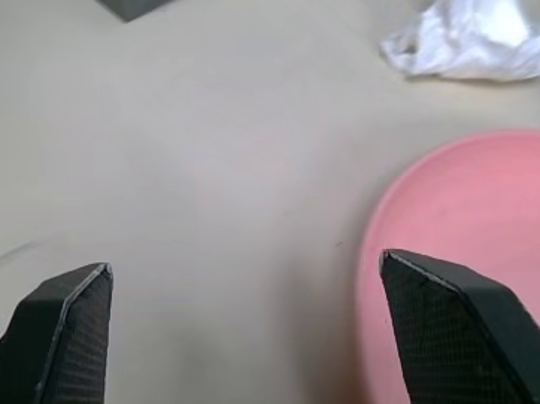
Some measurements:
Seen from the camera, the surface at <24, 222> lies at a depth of 7 inches.
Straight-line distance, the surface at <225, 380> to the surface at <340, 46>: 7 inches.
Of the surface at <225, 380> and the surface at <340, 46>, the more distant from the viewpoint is the surface at <340, 46>.
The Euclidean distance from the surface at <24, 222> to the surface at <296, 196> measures 4 inches.
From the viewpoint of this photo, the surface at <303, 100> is 10 inches away.
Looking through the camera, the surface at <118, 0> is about 9 inches away.
